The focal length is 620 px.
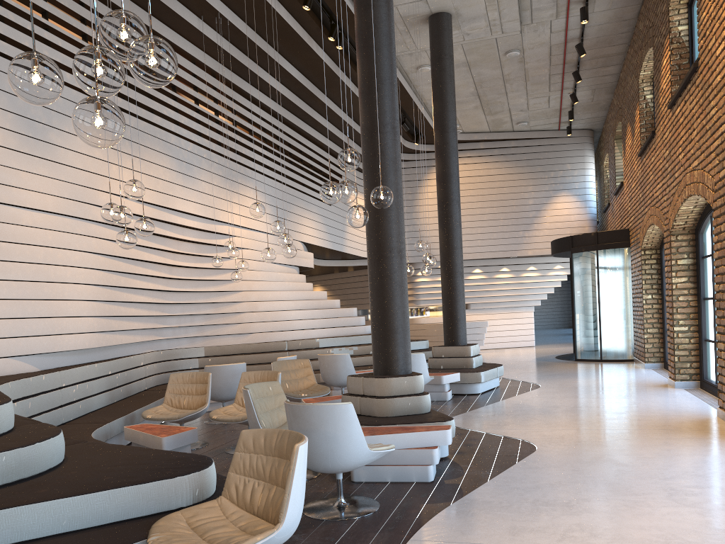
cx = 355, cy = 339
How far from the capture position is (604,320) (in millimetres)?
13310

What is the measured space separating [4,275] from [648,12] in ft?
32.7

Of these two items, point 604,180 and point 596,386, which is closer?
point 596,386

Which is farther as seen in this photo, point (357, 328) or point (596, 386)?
point (357, 328)

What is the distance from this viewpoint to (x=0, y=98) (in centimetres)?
588

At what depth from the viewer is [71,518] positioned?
284 centimetres

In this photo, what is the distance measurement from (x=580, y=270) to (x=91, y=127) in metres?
13.0

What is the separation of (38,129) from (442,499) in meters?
5.38

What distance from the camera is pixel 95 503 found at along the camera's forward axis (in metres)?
2.89

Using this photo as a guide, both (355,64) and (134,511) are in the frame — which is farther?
(355,64)

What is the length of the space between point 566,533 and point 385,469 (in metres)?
1.60

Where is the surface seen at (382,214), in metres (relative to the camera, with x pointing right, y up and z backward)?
(0.26, 1.17, -5.83)

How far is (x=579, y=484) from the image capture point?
175 inches

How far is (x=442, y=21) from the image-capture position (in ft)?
32.5

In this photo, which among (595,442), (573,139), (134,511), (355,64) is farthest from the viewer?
(573,139)

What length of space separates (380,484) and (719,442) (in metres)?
3.12

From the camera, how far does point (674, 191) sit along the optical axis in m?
8.43

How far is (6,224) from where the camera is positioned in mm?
5887

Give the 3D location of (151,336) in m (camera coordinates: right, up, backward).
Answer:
(-3.00, 0.05, -9.19)

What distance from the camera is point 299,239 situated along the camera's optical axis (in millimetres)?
12927

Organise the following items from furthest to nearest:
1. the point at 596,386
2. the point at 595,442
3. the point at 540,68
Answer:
the point at 540,68
the point at 596,386
the point at 595,442

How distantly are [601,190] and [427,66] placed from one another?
877 centimetres

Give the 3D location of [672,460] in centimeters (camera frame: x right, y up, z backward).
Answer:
(253, -97, -497)
